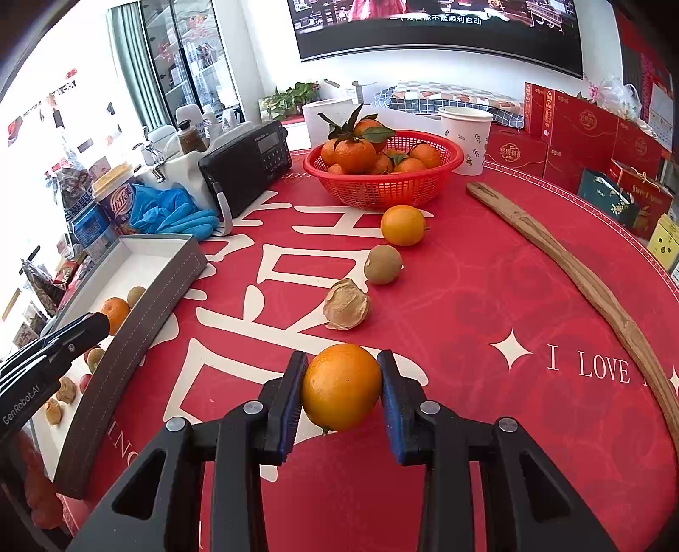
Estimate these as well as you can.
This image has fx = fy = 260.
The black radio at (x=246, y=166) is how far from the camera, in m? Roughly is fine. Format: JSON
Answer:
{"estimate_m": 0.29}
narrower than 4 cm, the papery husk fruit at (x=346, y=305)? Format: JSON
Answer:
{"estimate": true}
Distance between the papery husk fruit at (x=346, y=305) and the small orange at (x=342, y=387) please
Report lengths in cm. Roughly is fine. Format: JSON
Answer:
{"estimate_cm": 6}
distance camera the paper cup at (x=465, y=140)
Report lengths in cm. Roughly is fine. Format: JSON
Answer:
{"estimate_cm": 25}
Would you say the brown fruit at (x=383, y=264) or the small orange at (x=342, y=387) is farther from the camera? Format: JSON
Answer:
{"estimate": "brown fruit"}
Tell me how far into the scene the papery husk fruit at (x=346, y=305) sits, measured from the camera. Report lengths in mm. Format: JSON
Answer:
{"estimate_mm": 151}
